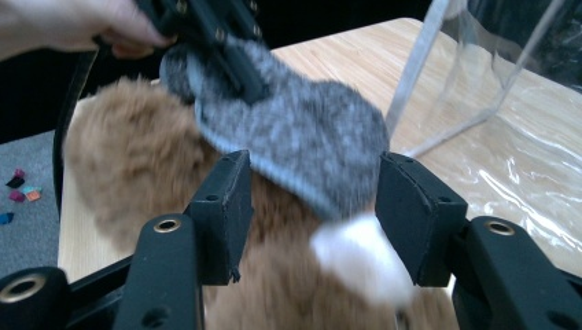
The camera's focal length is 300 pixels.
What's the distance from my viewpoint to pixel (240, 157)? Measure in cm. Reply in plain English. Seen from the camera, pixel (240, 157) lies at a depth of 10.1 centimetres.
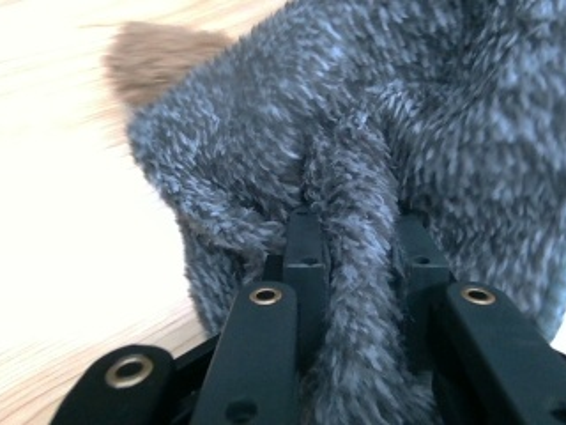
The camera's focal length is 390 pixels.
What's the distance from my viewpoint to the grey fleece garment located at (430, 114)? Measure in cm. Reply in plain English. Seen from the camera, the grey fleece garment located at (430, 114) lies at a depth of 10.2 centimetres.
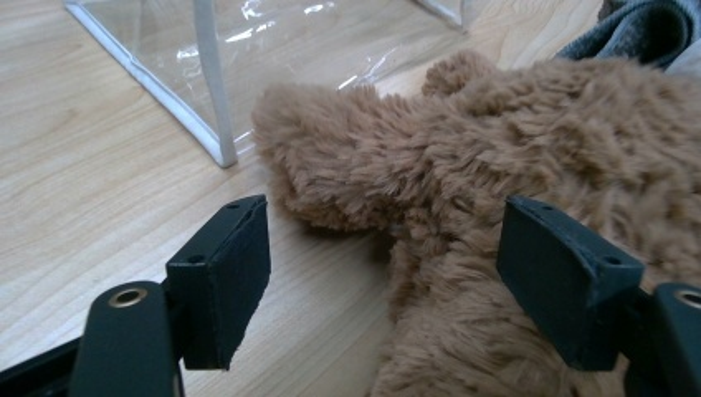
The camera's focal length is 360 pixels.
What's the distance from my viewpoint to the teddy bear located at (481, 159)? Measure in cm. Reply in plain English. Seen from the camera, the teddy bear located at (481, 159) lies at a depth of 11.9 centimetres.
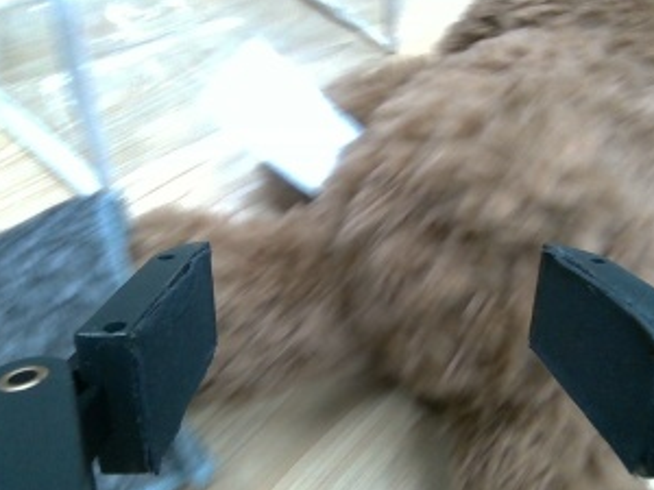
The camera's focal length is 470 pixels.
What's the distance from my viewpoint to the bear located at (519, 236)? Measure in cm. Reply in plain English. Seen from the camera, the bear located at (519, 236) lies at a depth of 15.8 centimetres.
